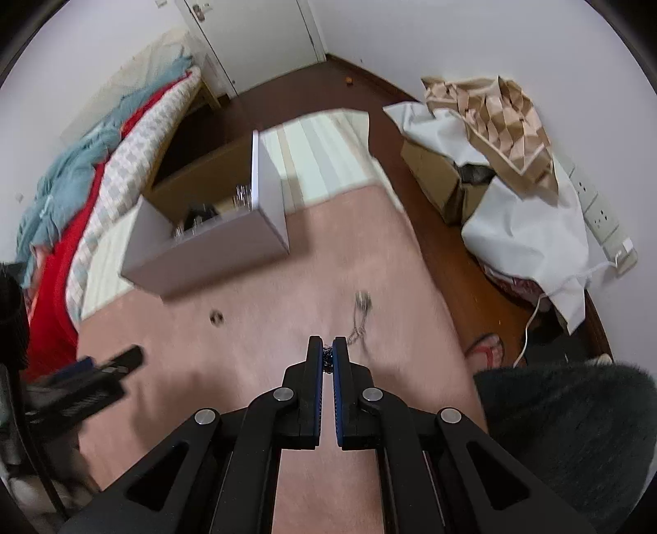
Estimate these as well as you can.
**Is pixel (408, 82) or pixel (305, 394) the nearer one?**
pixel (305, 394)

**What is the distance between pixel (305, 394) and pixel (375, 291), measured point to point, in mm?**
139 mm

**distance from camera to pixel (525, 198), in mm?**
437 mm

**Between pixel (282, 88) and pixel (247, 143), which is nearer the lens?**
pixel (247, 143)

**Give me the depth of pixel (384, 95). [mm]**
1120 mm

**Tell me the distance between the camera and pixel (375, 291). [mm]**
202 mm

